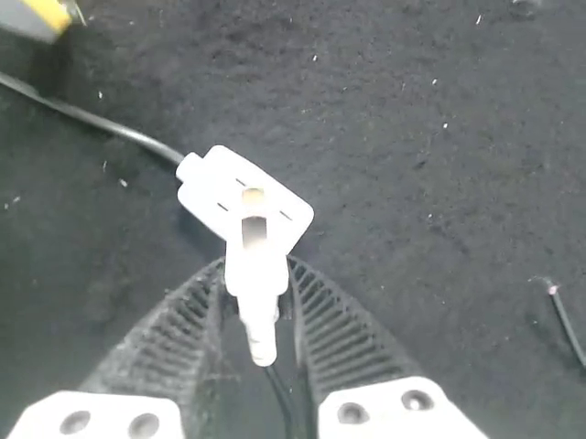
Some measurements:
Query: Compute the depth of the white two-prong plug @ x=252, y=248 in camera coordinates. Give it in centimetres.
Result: Approximately 10.7 cm
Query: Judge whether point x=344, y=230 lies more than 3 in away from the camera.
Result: Yes
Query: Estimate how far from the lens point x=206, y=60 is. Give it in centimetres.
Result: Approximately 18.8 cm
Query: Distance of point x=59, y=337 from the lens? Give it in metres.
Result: Approximately 0.160 m
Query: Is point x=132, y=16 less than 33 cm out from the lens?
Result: Yes
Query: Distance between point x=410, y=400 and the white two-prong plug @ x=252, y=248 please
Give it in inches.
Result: Approximately 2.0 in
